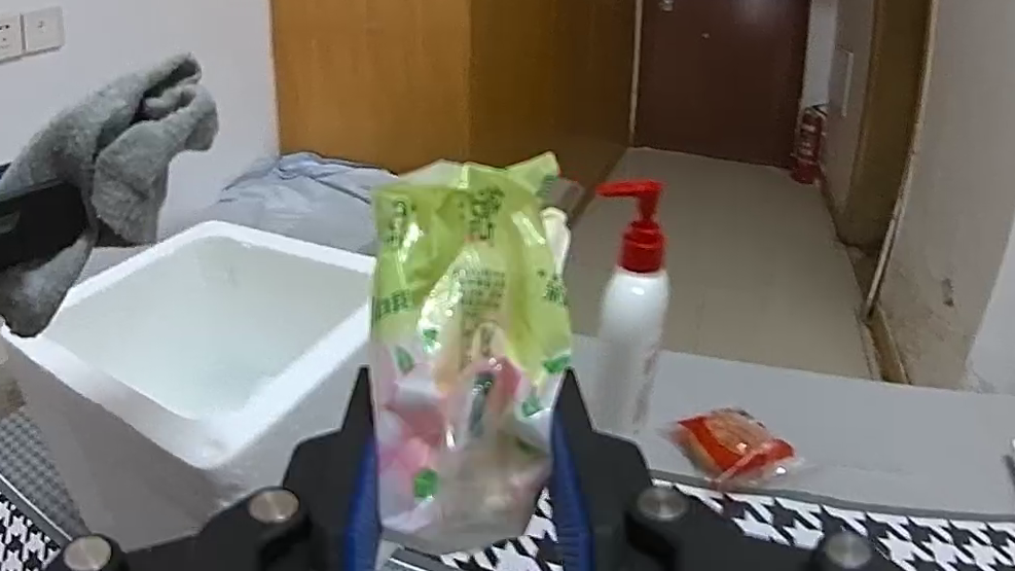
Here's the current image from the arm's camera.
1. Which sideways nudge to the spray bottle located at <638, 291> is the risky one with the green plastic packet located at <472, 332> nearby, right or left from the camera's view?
left
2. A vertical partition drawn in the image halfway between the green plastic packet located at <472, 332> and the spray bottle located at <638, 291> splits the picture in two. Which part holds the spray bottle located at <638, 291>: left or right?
right
